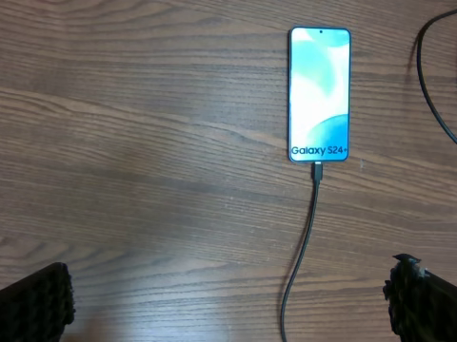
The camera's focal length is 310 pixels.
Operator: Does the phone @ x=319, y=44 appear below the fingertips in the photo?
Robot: no
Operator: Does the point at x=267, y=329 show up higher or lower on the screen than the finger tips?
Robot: lower
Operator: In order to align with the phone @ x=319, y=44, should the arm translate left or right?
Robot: right
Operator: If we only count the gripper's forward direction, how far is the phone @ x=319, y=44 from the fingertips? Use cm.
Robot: roughly 31.9cm
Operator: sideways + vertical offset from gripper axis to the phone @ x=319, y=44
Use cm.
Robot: right: 11.5cm; up: 4.8cm
